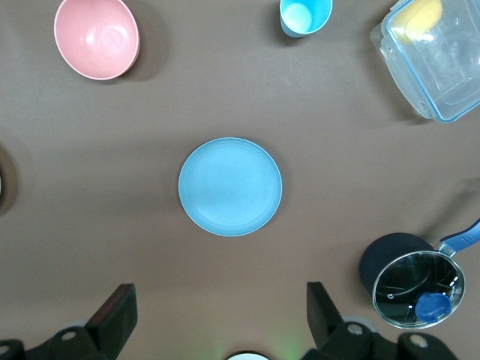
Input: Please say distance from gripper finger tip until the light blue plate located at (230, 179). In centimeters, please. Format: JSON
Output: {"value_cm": 42.0}
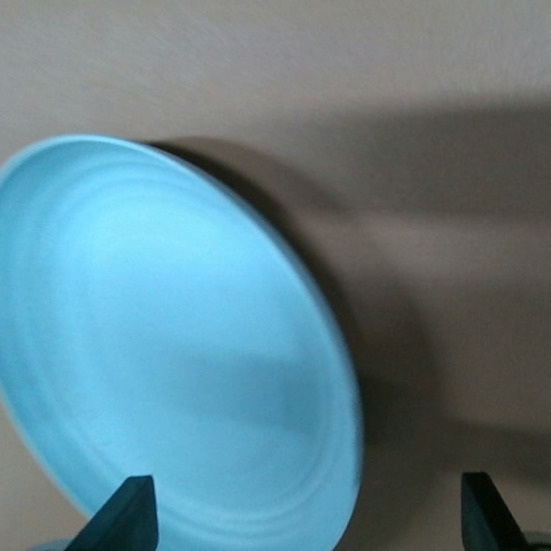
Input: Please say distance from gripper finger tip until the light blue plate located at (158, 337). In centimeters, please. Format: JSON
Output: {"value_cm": 10.3}
